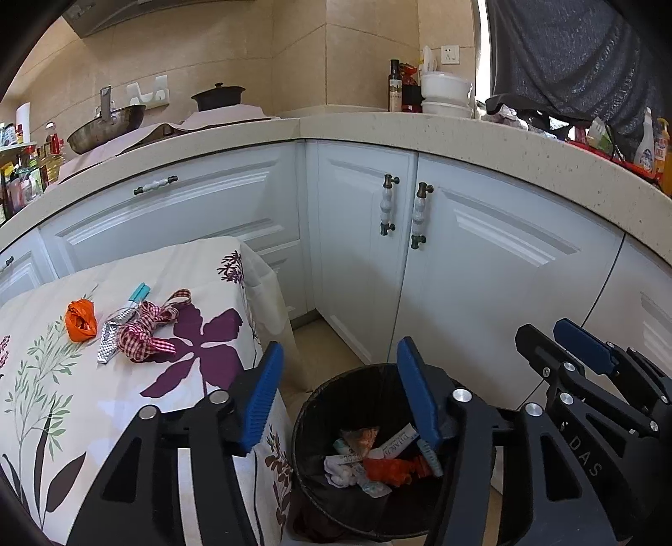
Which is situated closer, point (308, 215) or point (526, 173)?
point (526, 173)

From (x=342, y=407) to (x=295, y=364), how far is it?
24.3cm

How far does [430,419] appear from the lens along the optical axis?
71 mm

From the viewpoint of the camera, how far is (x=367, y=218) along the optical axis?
545mm

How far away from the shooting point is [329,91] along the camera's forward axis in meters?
0.653

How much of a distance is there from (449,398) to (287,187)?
718mm

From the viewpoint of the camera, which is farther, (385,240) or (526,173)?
(385,240)

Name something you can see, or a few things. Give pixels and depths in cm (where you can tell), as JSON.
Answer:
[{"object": "red checked ribbon", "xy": [147, 332], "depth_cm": 17.4}, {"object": "grey shirt", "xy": [567, 55]}, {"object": "silver wrapper", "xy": [110, 340]}, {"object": "speckled counter", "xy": [462, 130], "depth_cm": 26.5}, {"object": "floral cloth", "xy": [126, 399]}, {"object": "black trash bin", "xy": [357, 395], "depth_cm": 38.0}]

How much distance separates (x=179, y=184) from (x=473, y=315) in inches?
27.45

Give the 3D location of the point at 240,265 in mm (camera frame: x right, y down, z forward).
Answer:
(-125, -21, 307)

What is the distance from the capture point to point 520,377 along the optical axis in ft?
1.067

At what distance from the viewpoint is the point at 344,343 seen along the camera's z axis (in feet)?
3.044

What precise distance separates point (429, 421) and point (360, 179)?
20.38 inches

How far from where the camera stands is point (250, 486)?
4.11 inches

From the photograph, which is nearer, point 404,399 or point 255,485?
point 255,485

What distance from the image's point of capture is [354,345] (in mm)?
816

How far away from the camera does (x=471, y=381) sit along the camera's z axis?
42.4cm

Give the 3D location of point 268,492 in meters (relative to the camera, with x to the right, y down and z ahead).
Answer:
(-0.053, 0.156, 0.138)
